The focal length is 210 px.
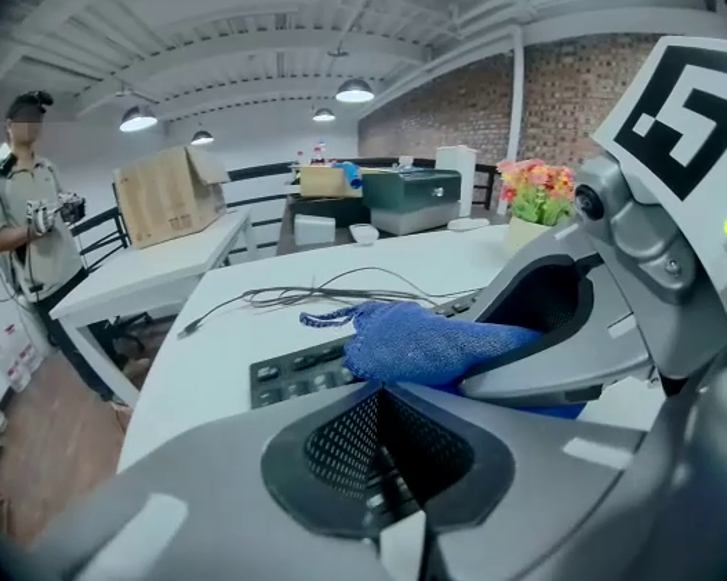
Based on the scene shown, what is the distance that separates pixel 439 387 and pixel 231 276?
0.360 m

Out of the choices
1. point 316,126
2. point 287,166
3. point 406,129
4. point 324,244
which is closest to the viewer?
point 324,244

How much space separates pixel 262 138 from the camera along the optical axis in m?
3.856

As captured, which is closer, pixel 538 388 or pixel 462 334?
pixel 538 388

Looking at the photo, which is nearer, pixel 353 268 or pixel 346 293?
pixel 346 293

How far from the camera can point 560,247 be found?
83 millimetres

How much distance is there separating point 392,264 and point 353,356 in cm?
24.0

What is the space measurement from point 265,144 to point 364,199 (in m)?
5.150

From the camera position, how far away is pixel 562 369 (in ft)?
0.193

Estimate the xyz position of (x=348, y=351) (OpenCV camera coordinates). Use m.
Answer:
(-0.009, 0.037, 0.125)

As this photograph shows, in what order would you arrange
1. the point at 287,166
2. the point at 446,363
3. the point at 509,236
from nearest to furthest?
the point at 446,363 → the point at 509,236 → the point at 287,166

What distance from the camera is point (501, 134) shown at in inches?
65.51

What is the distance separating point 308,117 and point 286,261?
554.3 cm

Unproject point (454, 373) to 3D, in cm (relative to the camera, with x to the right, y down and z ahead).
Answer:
(4.9, 4.5, 10.3)

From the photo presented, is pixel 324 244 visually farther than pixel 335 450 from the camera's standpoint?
Yes

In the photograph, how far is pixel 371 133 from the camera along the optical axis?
4.390 meters

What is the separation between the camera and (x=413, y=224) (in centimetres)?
45.9

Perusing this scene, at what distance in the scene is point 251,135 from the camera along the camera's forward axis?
12.206 feet

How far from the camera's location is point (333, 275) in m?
0.316

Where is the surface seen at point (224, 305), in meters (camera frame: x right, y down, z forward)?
(-0.191, 0.021, 0.259)

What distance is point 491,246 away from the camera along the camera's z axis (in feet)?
1.280

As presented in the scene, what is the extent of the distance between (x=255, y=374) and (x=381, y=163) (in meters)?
1.516

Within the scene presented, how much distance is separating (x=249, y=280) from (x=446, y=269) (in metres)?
0.316
